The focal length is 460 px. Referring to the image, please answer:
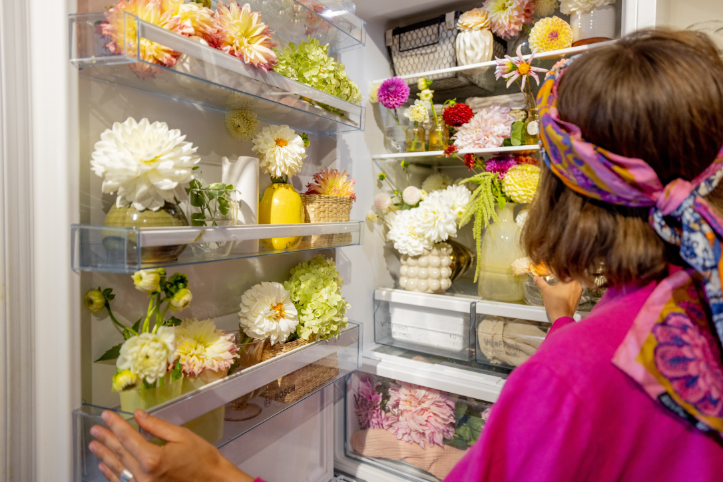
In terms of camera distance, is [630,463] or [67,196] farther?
[67,196]

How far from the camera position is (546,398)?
518 millimetres

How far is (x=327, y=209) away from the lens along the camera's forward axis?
123cm

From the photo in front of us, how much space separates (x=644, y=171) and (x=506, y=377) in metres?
1.06

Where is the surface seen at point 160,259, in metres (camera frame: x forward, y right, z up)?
(0.80, -0.35, -0.03)

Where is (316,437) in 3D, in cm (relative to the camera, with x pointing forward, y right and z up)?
(149, -15, -63)

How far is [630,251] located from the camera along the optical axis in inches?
22.6

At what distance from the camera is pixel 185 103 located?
1014 millimetres

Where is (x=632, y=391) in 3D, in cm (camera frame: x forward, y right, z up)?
(53, 31, -17)

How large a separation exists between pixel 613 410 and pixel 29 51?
103 centimetres

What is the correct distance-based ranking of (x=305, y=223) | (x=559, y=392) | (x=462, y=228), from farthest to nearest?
(x=462, y=228) > (x=305, y=223) > (x=559, y=392)

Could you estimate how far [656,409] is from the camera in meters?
0.53

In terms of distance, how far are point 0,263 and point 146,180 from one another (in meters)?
0.27

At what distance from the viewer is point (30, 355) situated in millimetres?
804

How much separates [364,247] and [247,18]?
87 cm

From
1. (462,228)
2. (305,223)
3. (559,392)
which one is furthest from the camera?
(462,228)

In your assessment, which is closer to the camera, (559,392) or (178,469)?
(559,392)

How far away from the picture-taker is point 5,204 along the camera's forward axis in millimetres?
757

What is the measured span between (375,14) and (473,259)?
950 millimetres

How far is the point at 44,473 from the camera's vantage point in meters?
0.79

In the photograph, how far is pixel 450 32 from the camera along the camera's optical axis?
1.55 metres

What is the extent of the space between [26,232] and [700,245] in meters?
0.99

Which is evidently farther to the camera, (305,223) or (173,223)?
(305,223)
